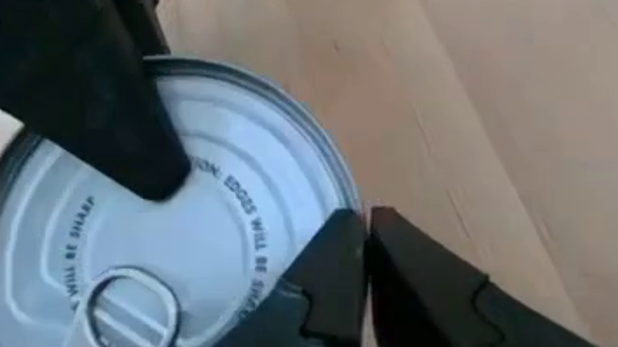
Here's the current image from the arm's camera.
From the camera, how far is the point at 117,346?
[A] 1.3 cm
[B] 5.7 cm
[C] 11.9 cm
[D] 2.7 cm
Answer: [C]
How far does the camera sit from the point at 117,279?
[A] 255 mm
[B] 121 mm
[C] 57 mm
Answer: [B]
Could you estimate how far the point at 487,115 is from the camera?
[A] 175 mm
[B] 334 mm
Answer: [A]
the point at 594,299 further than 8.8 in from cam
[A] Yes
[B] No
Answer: [B]
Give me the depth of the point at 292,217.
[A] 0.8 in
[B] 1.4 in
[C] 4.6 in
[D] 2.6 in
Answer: [C]
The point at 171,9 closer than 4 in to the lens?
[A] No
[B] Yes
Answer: [A]
